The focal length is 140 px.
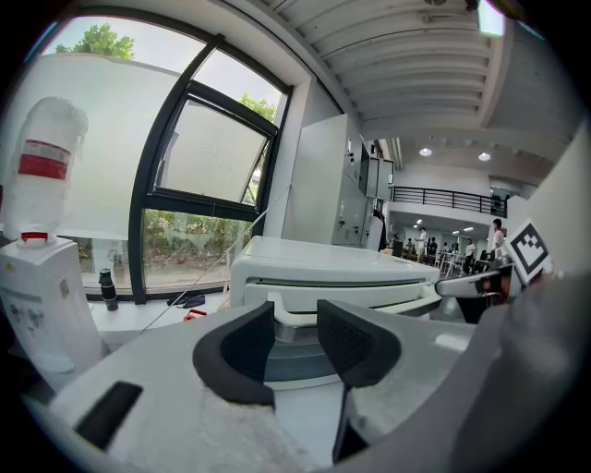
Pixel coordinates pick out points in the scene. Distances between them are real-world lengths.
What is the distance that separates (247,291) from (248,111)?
1.394 metres

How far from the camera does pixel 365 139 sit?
1980mm

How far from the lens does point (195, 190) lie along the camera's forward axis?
87.2 centimetres

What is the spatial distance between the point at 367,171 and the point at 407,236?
6.342 metres

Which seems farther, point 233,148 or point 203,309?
point 233,148

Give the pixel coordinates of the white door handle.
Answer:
[297, 320]

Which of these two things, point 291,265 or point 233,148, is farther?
point 233,148

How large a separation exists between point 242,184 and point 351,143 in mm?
947

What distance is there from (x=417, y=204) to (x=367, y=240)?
253.44 inches

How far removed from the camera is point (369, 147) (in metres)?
2.659

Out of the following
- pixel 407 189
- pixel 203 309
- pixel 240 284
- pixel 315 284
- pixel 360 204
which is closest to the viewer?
pixel 240 284

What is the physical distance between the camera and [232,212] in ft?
3.375

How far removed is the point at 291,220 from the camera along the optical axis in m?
1.009

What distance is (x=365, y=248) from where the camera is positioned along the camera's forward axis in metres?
1.346

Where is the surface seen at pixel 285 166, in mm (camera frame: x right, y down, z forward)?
(-84, -558, 1093)

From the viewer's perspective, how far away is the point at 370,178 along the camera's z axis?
118.2cm

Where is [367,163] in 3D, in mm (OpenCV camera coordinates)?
(704, -691, 1189)

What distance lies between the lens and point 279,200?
1113mm
